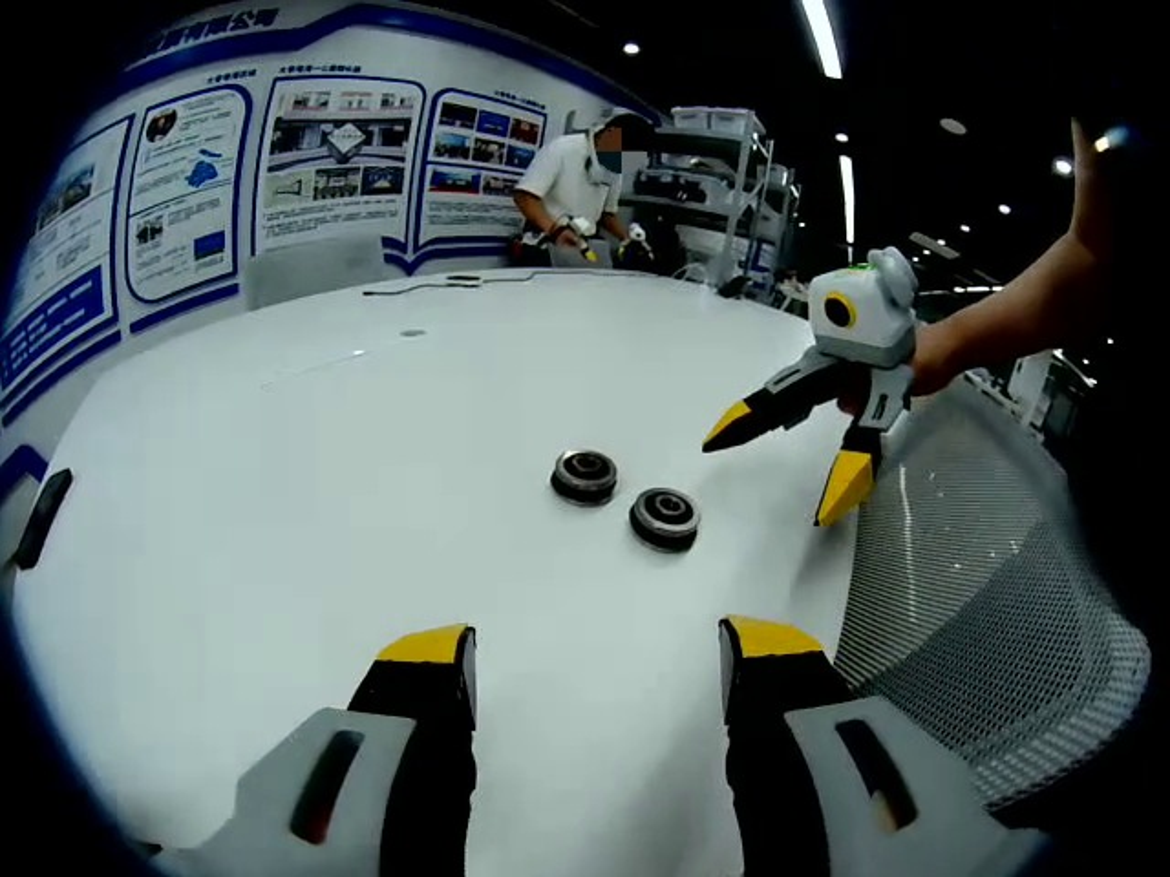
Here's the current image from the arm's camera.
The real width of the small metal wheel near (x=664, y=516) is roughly 41 millimetres.
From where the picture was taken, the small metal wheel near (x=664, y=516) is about 223 millimetres away.
